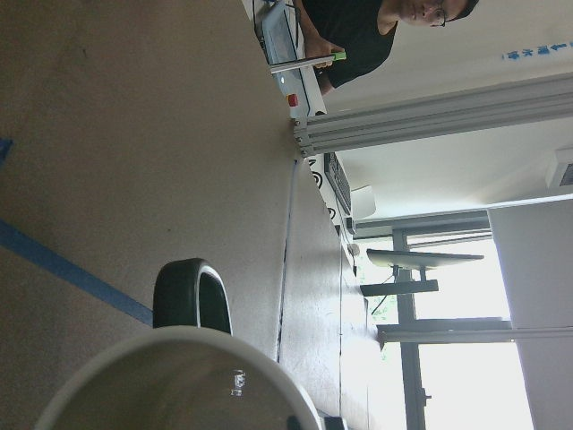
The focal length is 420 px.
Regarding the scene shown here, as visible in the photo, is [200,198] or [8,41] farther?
[200,198]

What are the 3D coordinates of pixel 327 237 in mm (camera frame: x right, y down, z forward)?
(84, 43, 869)

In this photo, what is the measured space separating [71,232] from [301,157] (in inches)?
20.52

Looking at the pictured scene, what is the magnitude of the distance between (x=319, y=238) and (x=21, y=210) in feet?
2.064

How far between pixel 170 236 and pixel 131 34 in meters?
0.143

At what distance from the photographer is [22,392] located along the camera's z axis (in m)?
0.183

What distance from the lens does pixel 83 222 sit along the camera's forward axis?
0.228 metres

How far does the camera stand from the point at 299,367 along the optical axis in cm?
58.6

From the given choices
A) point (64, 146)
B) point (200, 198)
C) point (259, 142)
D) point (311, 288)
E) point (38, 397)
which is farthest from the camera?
point (311, 288)

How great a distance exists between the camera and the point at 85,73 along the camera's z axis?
0.240m

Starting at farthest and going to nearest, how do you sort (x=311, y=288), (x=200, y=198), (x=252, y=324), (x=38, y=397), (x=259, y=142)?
(x=311, y=288) > (x=259, y=142) > (x=252, y=324) > (x=200, y=198) > (x=38, y=397)

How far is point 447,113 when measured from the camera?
61.1cm

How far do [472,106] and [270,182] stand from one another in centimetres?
31.8

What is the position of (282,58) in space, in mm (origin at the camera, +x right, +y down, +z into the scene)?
(-11, -395, 1036)

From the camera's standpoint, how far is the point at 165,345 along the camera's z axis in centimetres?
14.0

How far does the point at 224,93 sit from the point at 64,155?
238 mm

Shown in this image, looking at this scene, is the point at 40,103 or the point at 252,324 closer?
the point at 40,103

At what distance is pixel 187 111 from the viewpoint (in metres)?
0.353

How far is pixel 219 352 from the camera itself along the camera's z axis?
146 mm

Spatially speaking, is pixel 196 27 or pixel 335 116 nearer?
pixel 196 27

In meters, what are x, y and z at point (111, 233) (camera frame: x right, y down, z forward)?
(-0.105, 0.010, 0.249)

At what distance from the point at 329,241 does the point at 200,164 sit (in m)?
0.556

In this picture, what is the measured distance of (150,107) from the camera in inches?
11.84
